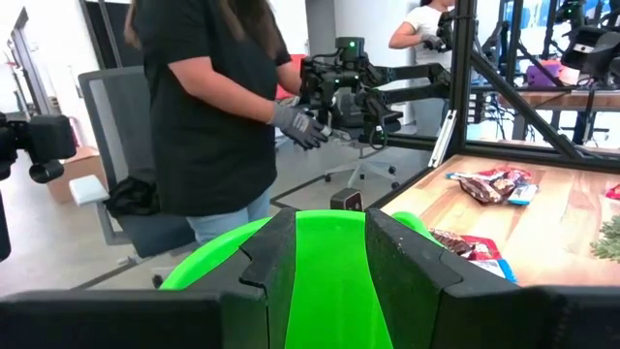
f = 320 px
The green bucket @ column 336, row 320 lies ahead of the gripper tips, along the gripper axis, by 93 millimetres.
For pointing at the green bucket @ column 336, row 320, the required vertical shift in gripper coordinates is down.
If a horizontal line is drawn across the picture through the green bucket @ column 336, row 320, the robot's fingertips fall above it.
